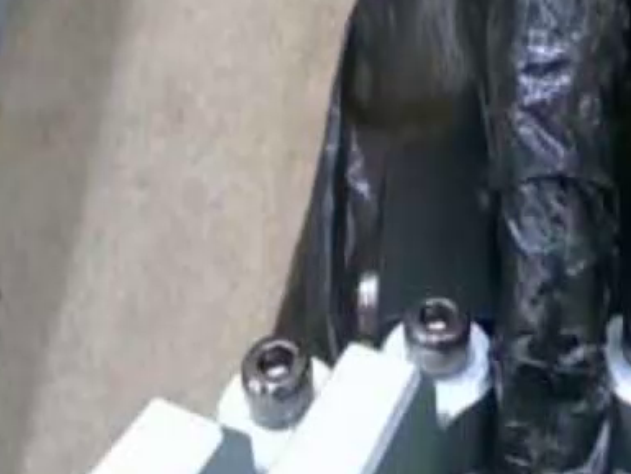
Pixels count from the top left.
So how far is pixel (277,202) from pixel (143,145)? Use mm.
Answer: 101
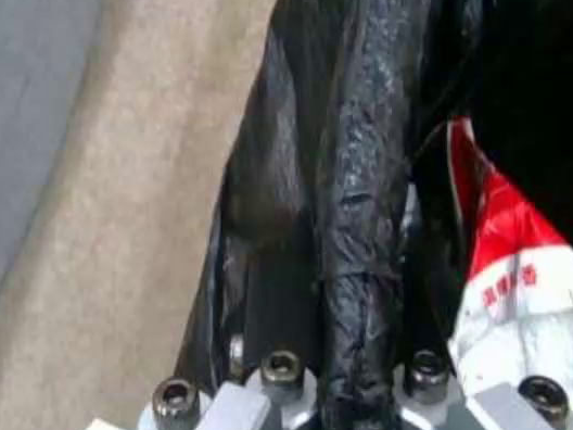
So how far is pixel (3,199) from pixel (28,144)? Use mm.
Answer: 44
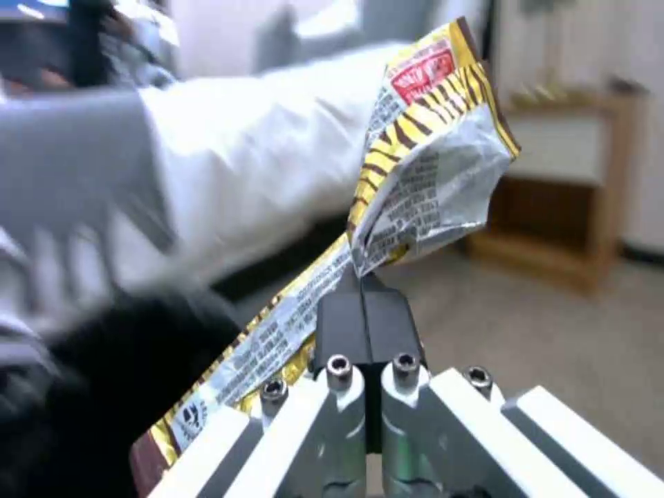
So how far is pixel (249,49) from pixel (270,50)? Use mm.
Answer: 493
